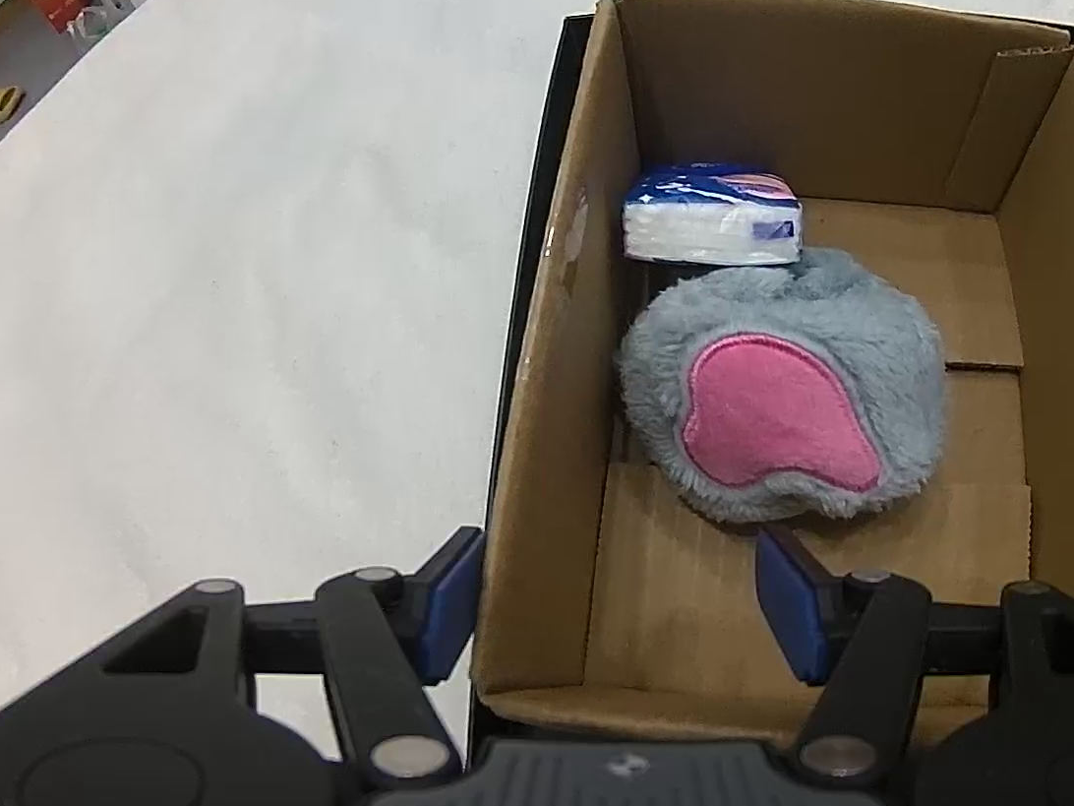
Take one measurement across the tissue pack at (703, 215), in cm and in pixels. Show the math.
True size ≈ 5.1 cm
Opposite edges: (622, 215), (802, 215)
Size in the image = 802 − 622 = 180 px
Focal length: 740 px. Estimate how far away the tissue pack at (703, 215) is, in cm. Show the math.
Distance = focal length × true size / size in the image = 740 × 5.1 / 180 = 21.0 cm
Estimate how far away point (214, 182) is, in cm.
35.2
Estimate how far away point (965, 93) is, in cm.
21.3
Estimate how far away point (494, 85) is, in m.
0.343
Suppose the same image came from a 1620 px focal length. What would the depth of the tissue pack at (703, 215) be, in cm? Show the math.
Distance = focal length × true size / size in the image = 1620 × 5.1 / 180 = 45.9 cm
